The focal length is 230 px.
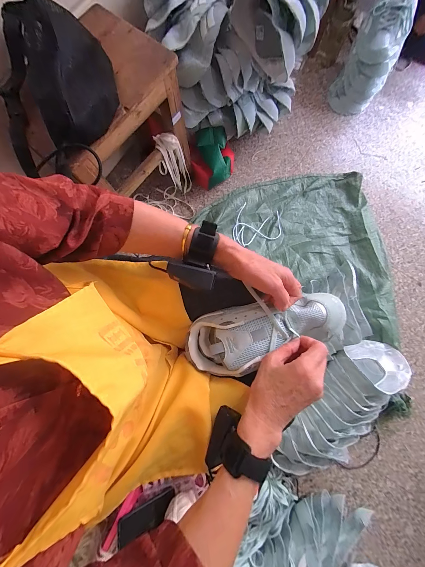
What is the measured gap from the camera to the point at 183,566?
242 mm

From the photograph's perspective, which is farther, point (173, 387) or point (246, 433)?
point (173, 387)

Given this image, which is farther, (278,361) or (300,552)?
(300,552)

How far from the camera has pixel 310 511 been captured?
0.64 meters

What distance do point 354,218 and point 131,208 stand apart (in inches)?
31.31

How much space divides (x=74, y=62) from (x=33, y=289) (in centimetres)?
43.4

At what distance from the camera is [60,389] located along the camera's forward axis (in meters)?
0.22

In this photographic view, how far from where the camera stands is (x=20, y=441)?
190 millimetres

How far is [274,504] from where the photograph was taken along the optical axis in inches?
24.30

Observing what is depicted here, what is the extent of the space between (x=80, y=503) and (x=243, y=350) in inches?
9.17

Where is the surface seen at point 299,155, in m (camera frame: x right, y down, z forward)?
(0.339, -0.497, 0.862)

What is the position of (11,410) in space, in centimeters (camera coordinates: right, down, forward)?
(-15.2, 9.6, 18.4)

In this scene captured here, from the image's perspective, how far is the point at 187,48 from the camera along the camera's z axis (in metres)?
0.54

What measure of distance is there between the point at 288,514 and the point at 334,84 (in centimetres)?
145.3

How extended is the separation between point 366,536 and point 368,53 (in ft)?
4.74

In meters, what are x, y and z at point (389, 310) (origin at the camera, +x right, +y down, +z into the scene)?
(0.563, 0.082, 0.722)

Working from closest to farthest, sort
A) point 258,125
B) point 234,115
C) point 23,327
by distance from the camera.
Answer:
point 23,327
point 234,115
point 258,125

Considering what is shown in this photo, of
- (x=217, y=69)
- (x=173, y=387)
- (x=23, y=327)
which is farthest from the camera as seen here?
(x=217, y=69)

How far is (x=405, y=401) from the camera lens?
67.3 centimetres

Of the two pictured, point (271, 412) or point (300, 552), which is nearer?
point (271, 412)

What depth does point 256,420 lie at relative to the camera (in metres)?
0.30

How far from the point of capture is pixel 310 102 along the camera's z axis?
88.6 centimetres

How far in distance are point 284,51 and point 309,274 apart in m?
0.59
